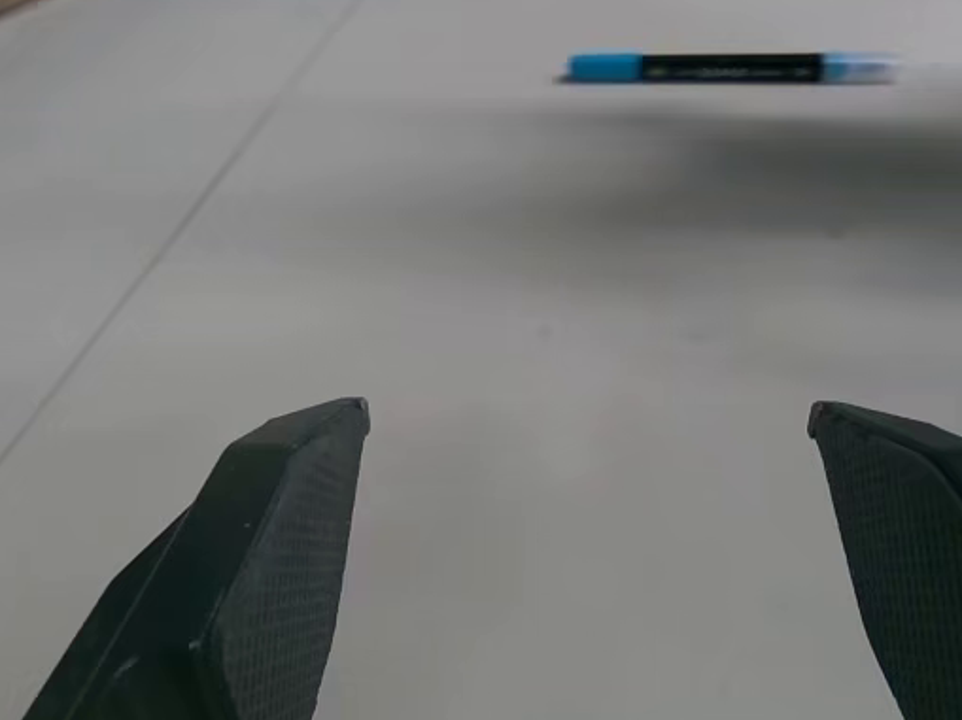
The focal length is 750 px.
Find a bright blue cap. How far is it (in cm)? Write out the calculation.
Pixel: (590, 67)
Opposite edges: (567, 68), (639, 68)
Size in the image = 639 - 567 = 72 px
True size ≈ 3.3 cm
Depth = focal length · true size / size in the image = 750 · 3.3 / 72 = 34.4 cm
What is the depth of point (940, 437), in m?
0.08
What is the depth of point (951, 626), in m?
0.07
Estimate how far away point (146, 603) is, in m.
0.06
